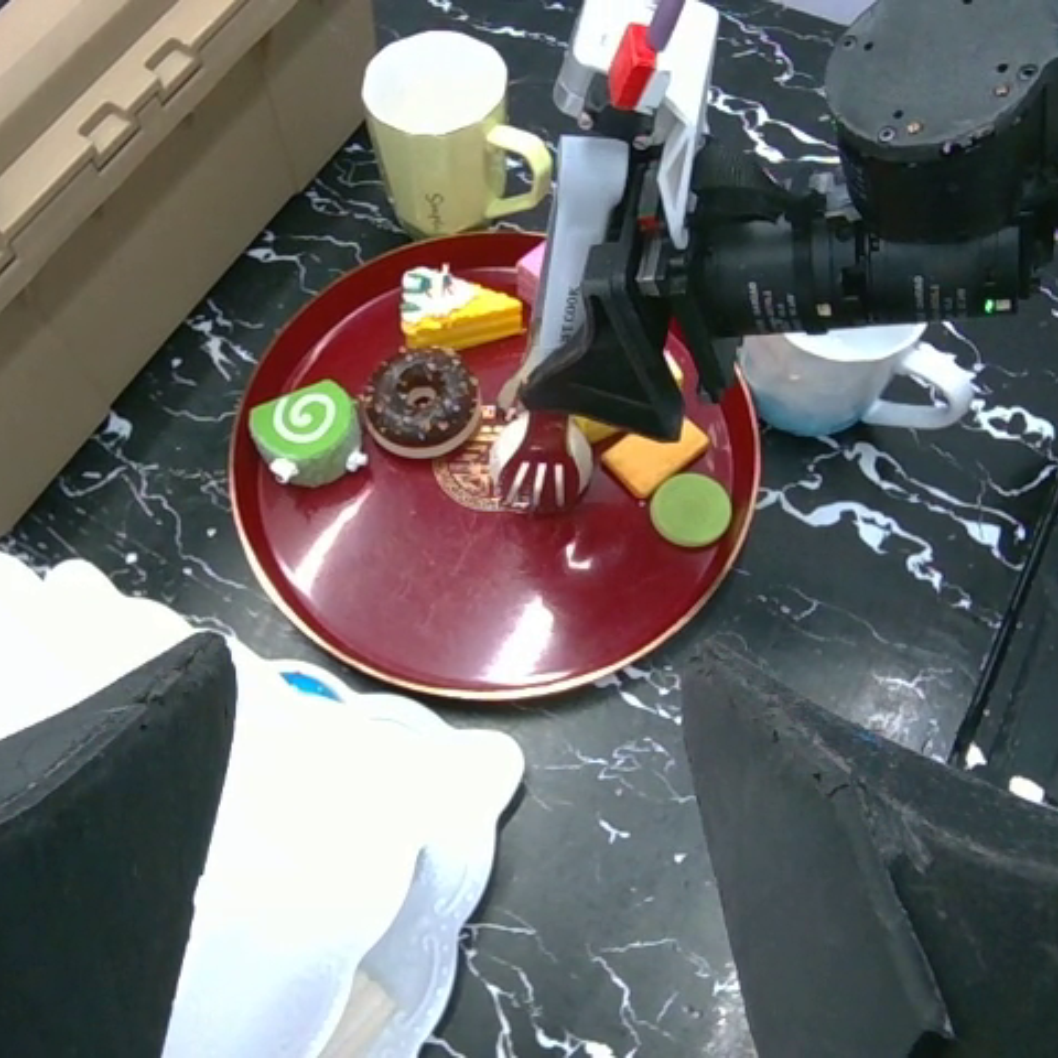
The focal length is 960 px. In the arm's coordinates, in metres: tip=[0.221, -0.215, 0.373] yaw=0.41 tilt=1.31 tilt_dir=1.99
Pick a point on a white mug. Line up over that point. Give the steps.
White mug: pixel (814, 375)
Spot straight below the gripper: (491, 869)
Error right in the image ≈ 0.172 m
Error up in the image ≈ 0.241 m
Image right, in the arm's axes = (cos(yaw), sin(yaw)) = (cos(0.41), sin(0.41)) = (0.917, 0.399)
Image up, in the arm's axes = (-sin(yaw), cos(yaw)) = (-0.399, 0.917)
Move = error right × image right + error up × image up = 0.172 × (0.917, 0.399) + 0.241 × (-0.399, 0.917) = (0.062, 0.290) m
Goal = tip + move = (0.221, -0.215) + (0.062, 0.290) = (0.283, 0.075) m
Length of the move = √(0.062² + 0.290²) = 0.297 m
Already lined up (within 0.02 m)? 0.297 ≥ 0.02, so no
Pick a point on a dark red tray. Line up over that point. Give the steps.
Dark red tray: pixel (490, 605)
Spot straight below the gripper: (491, 869)
Error right in the image ≈ 0.000 m
Error up in the image ≈ 0.141 m
Image right, in the arm's axes = (cos(yaw), sin(yaw)) = (cos(0.41), sin(0.41)) = (0.917, 0.399)
Image up, in the arm's axes = (-sin(yaw), cos(yaw)) = (-0.399, 0.917)
Move = error right × image right + error up × image up = 0.000 × (0.917, 0.399) + 0.141 × (-0.399, 0.917) = (-0.056, 0.129) m
Goal = tip + move = (0.221, -0.215) + (-0.056, 0.129) = (0.165, -0.086) m
Length of the move = √((-0.056)² + 0.129²) = 0.141 m
Already lined up (within 0.02 m)? 0.141 ≥ 0.02, so no
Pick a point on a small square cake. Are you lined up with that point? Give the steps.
Small square cake: pixel (457, 314)
Spot straight below the gripper: (491, 869)
Error right in the image ≈ -0.019 m
Error up in the image ≈ 0.312 m
Image right, in the arm's axes = (cos(yaw), sin(yaw)) = (cos(0.41), sin(0.41)) = (0.917, 0.399)
Image up, in the arm's axes = (-sin(yaw), cos(yaw)) = (-0.399, 0.917)
Move = error right × image right + error up × image up = -0.019 × (0.917, 0.399) + 0.312 × (-0.399, 0.917) = (-0.142, 0.279) m
Goal = tip + move = (0.221, -0.215) + (-0.142, 0.279) = (0.079, 0.064) m
Length of the move = √((-0.142)² + 0.279²) = 0.313 m
Lined up (within 0.02 m)? 0.313 ≥ 0.02, so no
